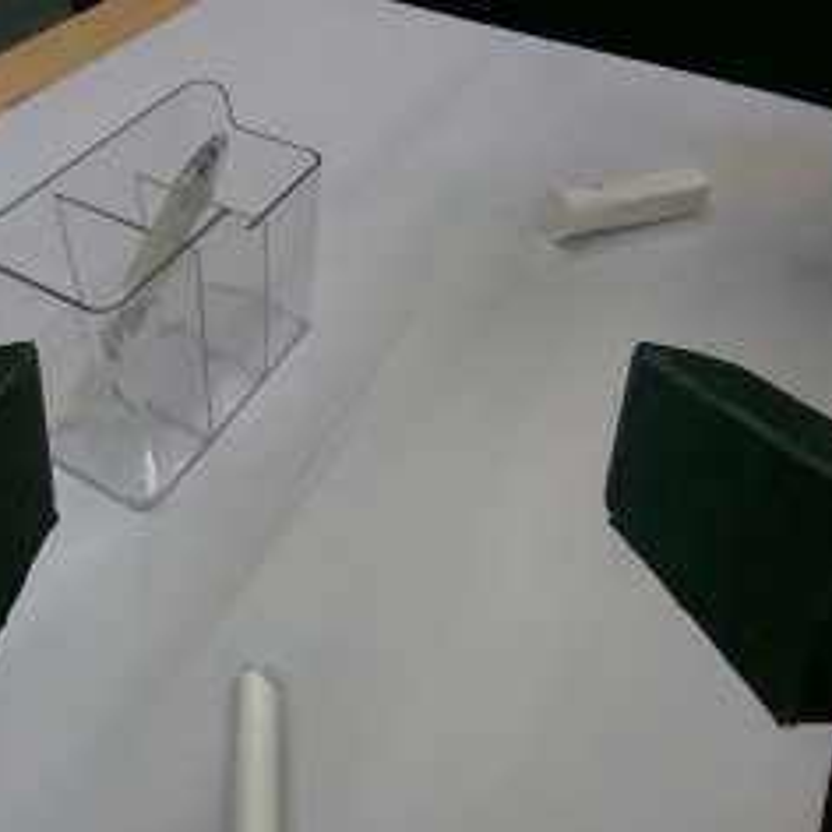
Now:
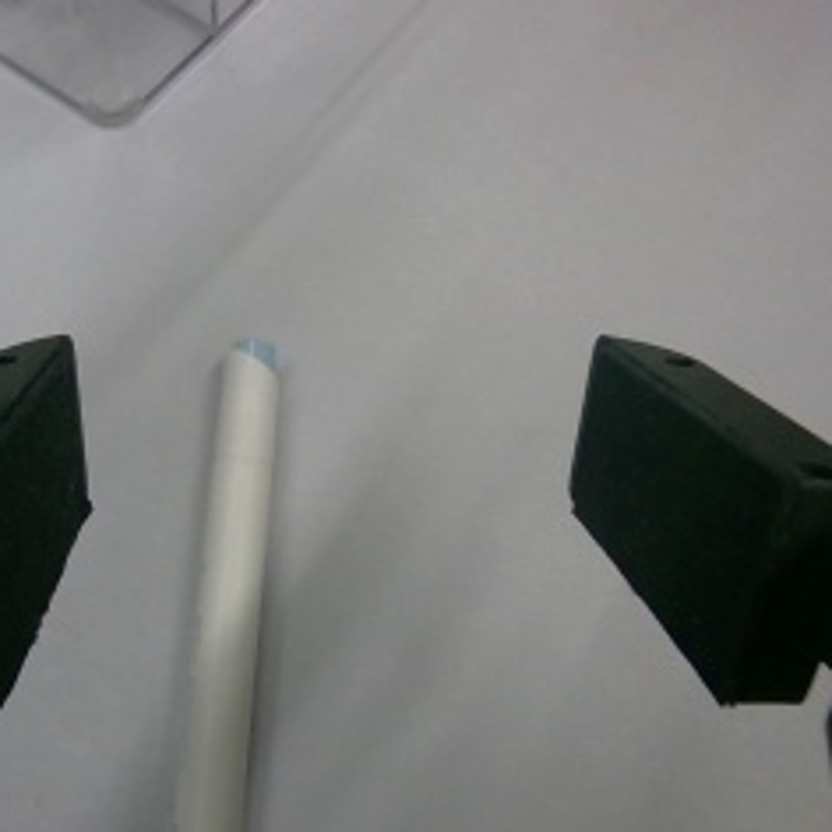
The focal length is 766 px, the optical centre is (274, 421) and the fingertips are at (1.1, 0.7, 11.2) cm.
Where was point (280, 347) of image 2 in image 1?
[278, 666]
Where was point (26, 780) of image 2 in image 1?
out of view
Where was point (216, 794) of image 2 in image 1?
out of view
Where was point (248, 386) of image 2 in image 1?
[255, 697]
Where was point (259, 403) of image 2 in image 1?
[265, 708]
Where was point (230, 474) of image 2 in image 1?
[247, 768]
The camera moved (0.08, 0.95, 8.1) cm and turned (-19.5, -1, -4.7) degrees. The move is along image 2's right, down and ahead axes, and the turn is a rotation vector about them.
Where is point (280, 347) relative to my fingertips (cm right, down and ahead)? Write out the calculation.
Match in image 1: (278, 666)
Lens distortion: small
Corrected for the turn = (278, 666) rotated by (19.5, 1, 4.7) degrees = (282, 398)
Disparity in y = 398 − 347 = 51 px
Pixels from centre = 398 − 421 = -23 px
Depth = (focal length × move down − pixels from centre × move ahead) / disparity = (766 × 0.95 − (-23) × 8.1) / 51 = (727.7 − (-186.3)) / 51 = 914 / 51 = 17.9 cm
Right of the camera = (x − centre x) × depth / focal length = (280 − 274) × 17.9 / 766 = 0.1 cm
Down from the camera = (y − centre y) × depth / focal length = (347 − 421) × 17.9 / 766 = -1.7 cm
From the fingertips = (right, down, depth) − fingertips = (0.1, -1.7, 17.9) − (1.1, 0.7, 11.2) = (-1.0, -2.4, 6.7) cm
If I closed now, would that point be between the fingertips? no
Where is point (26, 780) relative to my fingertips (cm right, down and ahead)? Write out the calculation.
Match in image 1: out of view, so can't triangulate
Depth ≈ 14.3 cm
Right of the camera = (x − centre x) × depth / focal length = (26 − 274) × 14.3 / 766 = -4.6 cm
Down from the camera = (y − centre y) × depth / focal length = (780 − 421) × 14.3 / 766 = 6.7 cm
From the fingertips = (right, down, depth) − fingertips = (-4.6, 6.7, 14.3) − (1.1, 0.7, 11.2) = (-5.7, 6.0, 3.1) cm
If I closed now, would that point be between the fingertips? no
